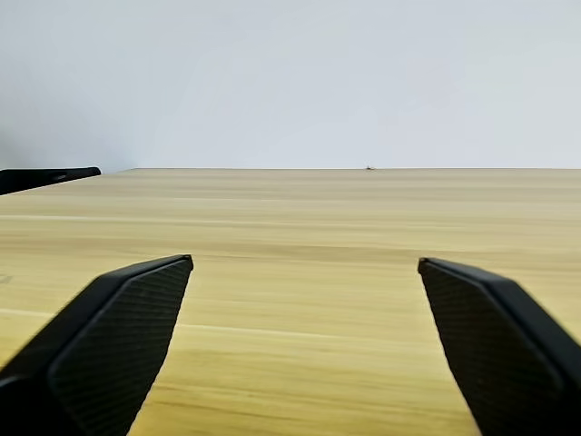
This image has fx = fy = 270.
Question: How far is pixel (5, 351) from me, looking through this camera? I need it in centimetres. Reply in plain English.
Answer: Along the camera's viewing axis, pixel (5, 351) is 15.7 centimetres out.

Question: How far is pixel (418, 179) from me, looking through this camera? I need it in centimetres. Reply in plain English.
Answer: Along the camera's viewing axis, pixel (418, 179) is 50.8 centimetres out.

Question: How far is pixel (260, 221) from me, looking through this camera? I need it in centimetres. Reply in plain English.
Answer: Along the camera's viewing axis, pixel (260, 221) is 35.6 centimetres out.

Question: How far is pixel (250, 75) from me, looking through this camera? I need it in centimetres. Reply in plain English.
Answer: Along the camera's viewing axis, pixel (250, 75) is 55.1 centimetres out.

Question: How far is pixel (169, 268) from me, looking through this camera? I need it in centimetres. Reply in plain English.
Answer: Along the camera's viewing axis, pixel (169, 268) is 8.4 centimetres out.

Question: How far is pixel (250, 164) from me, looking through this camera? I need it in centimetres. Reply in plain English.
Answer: Along the camera's viewing axis, pixel (250, 164) is 63.1 centimetres out.

